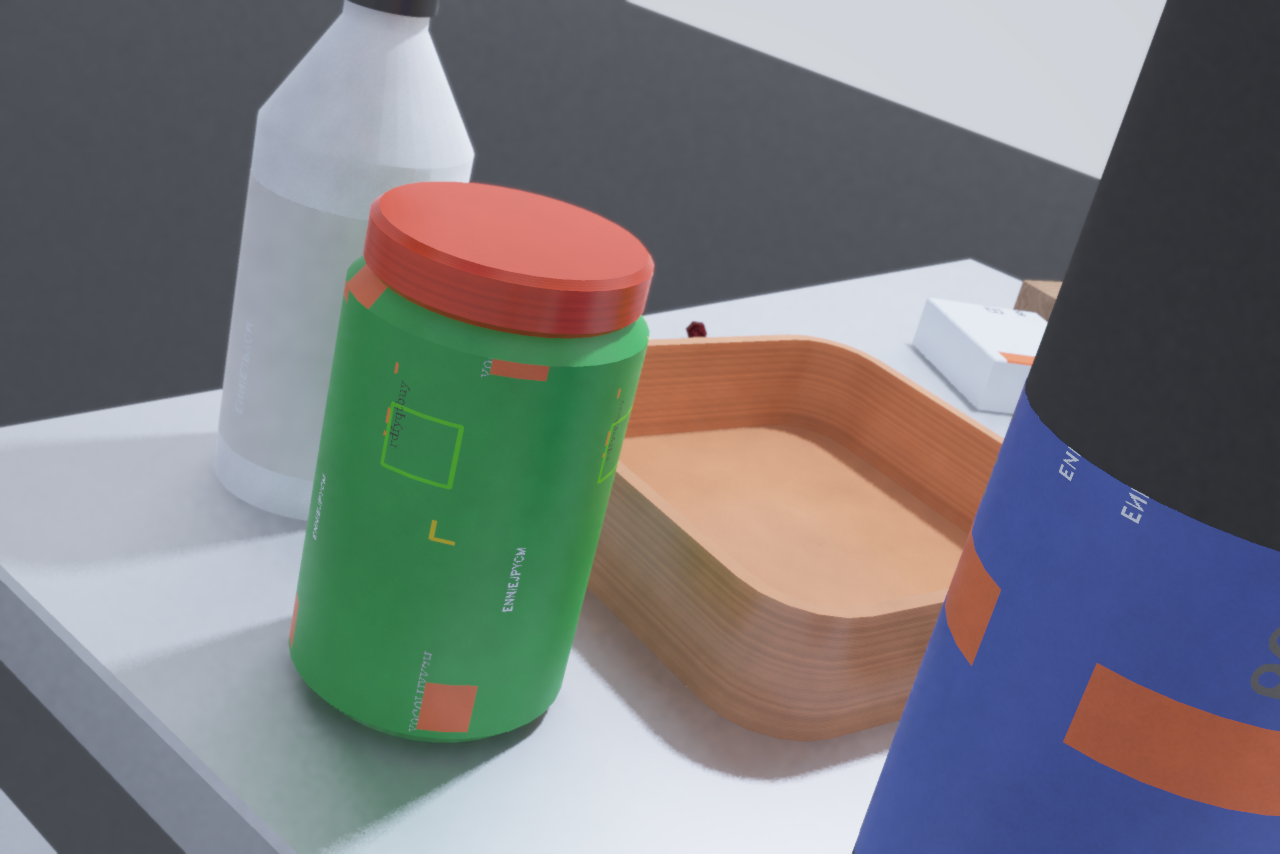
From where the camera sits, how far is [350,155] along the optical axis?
0.433 m

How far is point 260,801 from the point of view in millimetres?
358

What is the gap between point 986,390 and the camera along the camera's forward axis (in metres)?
0.722

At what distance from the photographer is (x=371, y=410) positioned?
0.356 m

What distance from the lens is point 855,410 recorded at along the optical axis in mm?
631

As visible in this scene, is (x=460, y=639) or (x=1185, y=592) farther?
(x=460, y=639)

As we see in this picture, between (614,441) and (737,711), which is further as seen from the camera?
(737,711)

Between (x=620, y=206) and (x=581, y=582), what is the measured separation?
3.110 metres

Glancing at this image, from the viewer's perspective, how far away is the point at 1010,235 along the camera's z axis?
4.107 metres

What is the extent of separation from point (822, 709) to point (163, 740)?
184mm

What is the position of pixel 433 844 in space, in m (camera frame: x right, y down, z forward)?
(-0.050, 0.102, 0.358)

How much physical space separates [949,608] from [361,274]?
164mm

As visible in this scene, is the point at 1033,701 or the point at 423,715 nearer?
the point at 1033,701

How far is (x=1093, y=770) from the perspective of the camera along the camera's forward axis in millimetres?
264

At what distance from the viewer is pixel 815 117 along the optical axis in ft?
16.471

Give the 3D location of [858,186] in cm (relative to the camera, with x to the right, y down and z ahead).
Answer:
(62.8, -69.2, 422.1)

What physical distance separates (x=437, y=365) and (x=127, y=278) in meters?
2.203
